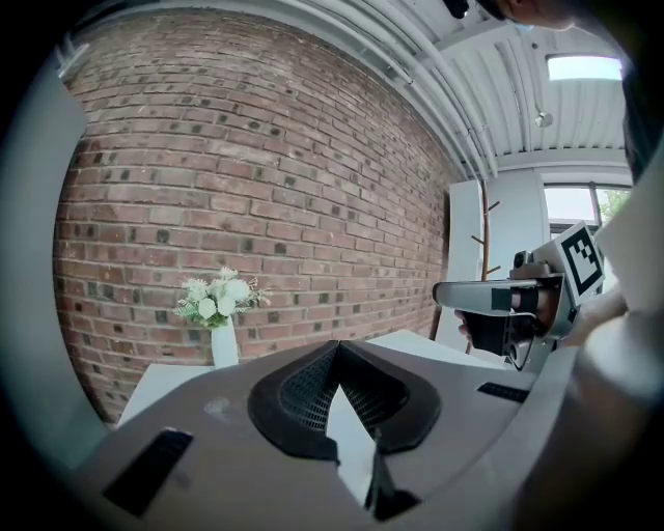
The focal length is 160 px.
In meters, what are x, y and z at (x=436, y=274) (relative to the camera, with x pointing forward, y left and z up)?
(1.166, -0.835, -0.087)

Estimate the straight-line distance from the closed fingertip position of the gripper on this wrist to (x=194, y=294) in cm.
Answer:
34.6

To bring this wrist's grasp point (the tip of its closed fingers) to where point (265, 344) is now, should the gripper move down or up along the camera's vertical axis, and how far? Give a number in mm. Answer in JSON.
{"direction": "down", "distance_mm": 231}

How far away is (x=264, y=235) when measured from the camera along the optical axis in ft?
1.542

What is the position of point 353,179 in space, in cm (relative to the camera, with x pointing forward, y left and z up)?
(63.9, -7.9, 37.0)

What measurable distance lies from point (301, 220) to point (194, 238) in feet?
1.119

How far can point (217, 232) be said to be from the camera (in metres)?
0.391

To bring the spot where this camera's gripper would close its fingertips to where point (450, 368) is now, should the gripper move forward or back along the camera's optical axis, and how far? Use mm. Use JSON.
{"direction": "back", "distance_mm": 54}

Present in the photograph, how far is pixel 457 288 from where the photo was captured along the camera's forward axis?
131mm

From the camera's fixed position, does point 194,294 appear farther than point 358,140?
No

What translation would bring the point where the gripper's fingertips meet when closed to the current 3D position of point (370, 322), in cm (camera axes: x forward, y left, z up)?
(65.5, -17.5, -24.6)

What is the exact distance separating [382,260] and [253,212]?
2.006 feet

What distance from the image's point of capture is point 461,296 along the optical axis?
127 mm

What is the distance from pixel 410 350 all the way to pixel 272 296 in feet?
2.169

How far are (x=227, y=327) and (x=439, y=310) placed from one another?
1541 mm

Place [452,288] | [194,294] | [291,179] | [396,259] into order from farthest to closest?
[396,259] → [291,179] → [194,294] → [452,288]

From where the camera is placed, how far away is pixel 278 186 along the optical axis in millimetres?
476

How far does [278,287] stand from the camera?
50.6 centimetres

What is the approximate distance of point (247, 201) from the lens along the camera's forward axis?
0.428 meters

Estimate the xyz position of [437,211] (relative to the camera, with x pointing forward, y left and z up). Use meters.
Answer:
(1.119, -0.837, 0.434)

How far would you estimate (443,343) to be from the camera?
1.096 m

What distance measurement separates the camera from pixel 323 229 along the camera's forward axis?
1.906ft

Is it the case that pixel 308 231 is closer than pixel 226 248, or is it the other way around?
pixel 226 248

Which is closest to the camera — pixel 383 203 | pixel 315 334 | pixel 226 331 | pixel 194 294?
pixel 194 294

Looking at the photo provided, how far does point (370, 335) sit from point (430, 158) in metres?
1.432

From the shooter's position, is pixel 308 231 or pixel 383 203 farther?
pixel 383 203

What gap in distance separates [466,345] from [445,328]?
225mm
